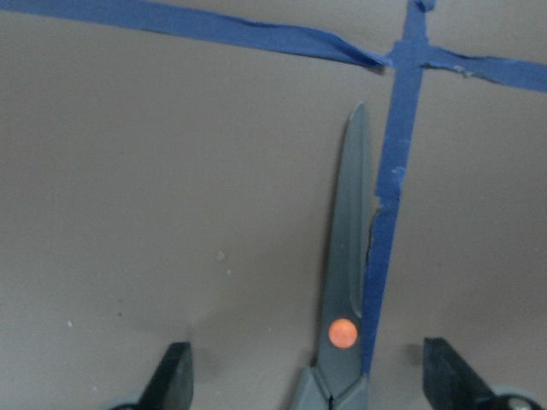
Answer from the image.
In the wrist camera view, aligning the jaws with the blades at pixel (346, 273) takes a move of 1.4cm right and 3.5cm up.
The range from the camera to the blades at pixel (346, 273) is 14.2cm.
